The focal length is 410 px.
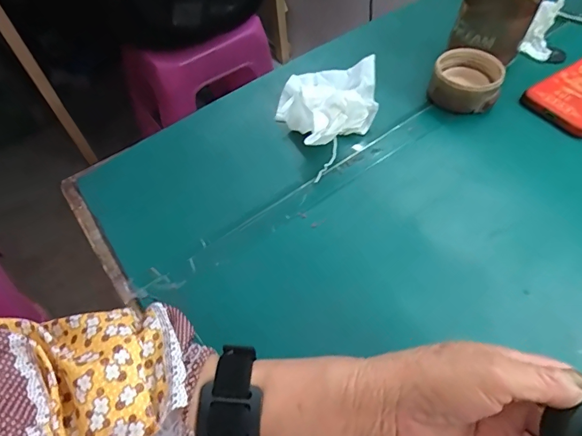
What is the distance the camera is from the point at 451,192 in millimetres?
398

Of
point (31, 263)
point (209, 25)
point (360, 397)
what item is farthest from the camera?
point (31, 263)

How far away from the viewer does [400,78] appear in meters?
0.50

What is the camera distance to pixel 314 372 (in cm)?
23.9

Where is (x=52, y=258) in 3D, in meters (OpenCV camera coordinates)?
(-0.694, 0.118, 1.145)

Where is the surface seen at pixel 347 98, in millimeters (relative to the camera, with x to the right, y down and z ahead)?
(57, -122, 426)

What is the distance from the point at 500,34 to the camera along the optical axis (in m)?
0.48

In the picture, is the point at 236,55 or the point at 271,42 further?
the point at 271,42

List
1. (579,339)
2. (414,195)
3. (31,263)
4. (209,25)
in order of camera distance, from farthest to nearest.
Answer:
(31,263) → (209,25) → (414,195) → (579,339)

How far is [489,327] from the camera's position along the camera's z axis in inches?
13.15

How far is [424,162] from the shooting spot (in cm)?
41.5

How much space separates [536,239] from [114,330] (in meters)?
0.34

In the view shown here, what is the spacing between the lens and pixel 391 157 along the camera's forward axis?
0.42 m

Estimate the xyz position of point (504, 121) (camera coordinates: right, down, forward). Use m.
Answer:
(0.222, -0.101, 0.451)

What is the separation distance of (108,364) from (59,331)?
5.6 cm

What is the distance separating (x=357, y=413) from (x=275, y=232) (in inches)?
7.09

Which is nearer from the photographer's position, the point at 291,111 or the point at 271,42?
the point at 291,111

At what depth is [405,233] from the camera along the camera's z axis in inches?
14.85

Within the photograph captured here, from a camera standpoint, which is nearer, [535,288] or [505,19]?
[535,288]

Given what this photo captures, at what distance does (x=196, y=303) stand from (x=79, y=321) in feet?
0.34

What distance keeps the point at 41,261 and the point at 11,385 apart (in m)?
1.11

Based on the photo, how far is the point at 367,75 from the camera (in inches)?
17.40

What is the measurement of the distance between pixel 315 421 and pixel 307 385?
19 mm
